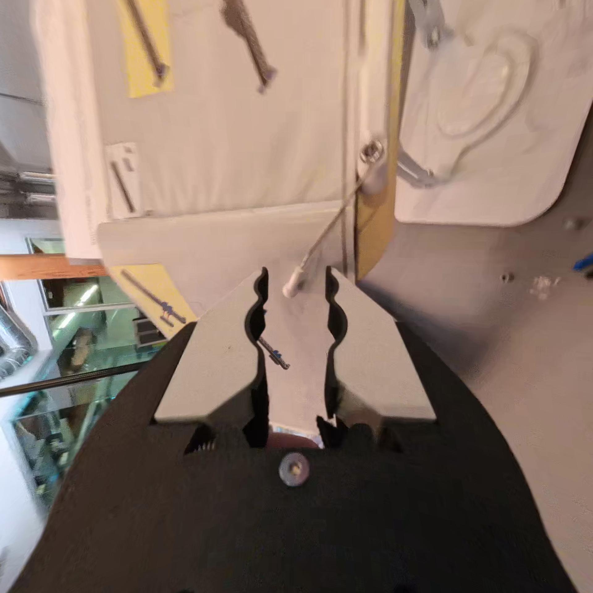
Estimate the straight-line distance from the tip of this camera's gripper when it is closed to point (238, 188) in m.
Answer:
0.07

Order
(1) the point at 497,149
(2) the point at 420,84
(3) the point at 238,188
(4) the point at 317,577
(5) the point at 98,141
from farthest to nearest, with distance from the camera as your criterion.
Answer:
(2) the point at 420,84 → (1) the point at 497,149 → (5) the point at 98,141 → (3) the point at 238,188 → (4) the point at 317,577

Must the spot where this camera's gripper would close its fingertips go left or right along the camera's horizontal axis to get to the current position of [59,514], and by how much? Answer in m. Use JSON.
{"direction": "left", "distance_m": 0.044}

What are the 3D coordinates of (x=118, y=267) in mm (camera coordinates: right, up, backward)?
(-138, 23, -192)

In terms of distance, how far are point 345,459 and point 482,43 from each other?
1.140 ft

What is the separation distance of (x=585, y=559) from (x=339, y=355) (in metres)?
0.32

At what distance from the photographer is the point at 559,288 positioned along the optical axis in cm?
19.8

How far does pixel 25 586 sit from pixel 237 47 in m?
0.22

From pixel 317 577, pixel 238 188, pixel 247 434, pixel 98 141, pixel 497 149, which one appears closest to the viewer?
pixel 317 577

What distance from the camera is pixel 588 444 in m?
0.19

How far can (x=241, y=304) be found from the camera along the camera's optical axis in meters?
0.10

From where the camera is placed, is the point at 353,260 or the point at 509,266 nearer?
the point at 353,260

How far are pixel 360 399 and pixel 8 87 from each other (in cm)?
500.5

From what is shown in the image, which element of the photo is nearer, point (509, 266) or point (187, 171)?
point (187, 171)

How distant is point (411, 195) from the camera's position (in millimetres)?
303

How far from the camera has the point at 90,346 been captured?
433.1 centimetres

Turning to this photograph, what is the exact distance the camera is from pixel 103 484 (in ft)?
0.17

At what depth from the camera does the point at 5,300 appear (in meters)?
2.80

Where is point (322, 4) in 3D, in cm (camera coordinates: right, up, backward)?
(1.4, 15.3, -13.1)

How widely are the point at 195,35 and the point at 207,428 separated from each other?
0.22m

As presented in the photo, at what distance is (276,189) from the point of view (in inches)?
6.02

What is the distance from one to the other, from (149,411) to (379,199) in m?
0.15

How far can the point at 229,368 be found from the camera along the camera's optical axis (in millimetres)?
75

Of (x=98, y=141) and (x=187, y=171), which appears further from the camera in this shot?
(x=98, y=141)

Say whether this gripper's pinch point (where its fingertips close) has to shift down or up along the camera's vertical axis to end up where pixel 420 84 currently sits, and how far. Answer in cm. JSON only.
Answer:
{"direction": "up", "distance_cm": 22.3}

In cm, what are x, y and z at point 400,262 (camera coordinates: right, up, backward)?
(13.8, 4.5, -33.1)

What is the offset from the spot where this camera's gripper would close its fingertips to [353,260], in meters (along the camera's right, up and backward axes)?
(0.033, 0.006, 0.007)
